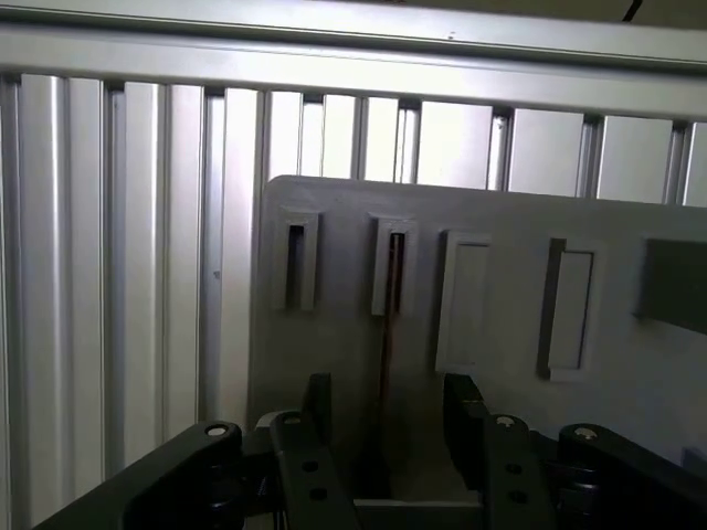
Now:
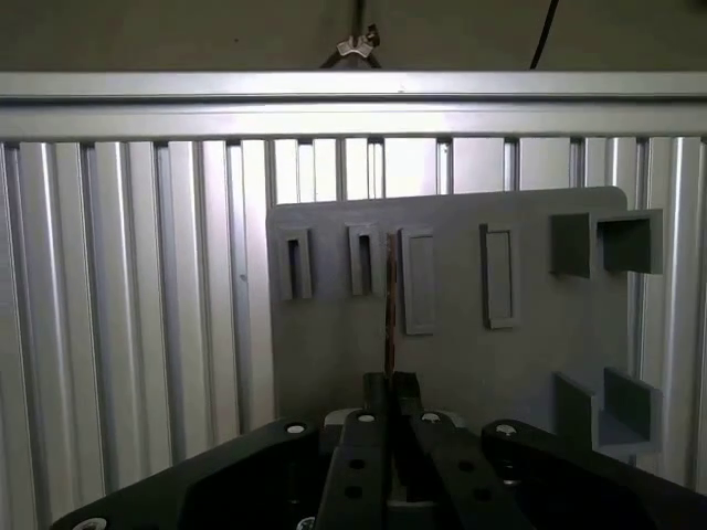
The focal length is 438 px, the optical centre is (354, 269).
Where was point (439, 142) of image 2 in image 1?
[494, 114]
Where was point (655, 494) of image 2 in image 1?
on the gripper
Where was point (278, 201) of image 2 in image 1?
[272, 173]
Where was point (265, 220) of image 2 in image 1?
[252, 198]
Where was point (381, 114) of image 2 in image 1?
[422, 66]
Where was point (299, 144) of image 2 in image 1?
[305, 99]
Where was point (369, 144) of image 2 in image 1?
[400, 107]
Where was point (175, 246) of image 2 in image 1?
[126, 224]
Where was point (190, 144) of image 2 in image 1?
[155, 87]
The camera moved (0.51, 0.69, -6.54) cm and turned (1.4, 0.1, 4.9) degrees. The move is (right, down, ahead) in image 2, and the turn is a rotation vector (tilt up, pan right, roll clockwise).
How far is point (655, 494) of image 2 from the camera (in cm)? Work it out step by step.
Match in image 1: it moves with the camera, so can't triangulate
Depth ≈ 8.0 cm
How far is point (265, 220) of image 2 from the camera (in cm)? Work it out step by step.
Match in image 1: (252, 198)
Lens distortion: small
With the camera's turn undone = (252, 198) rotated by (-1.4, -0.1, -4.9) degrees = (246, 218)
Disparity in x = 246 − 265 = -19 px
Pixels from centre = 246 − 354 = -108 px
Depth = (focal length × move right − pixels from centre × move ahead) ÷ disparity = (438 × 0.51 − (-108) × (-6.54)) ÷ (-19) = (223.38 − 706.32) ÷ (-19) = -482.94 ÷ (-19) = 25.4 cm
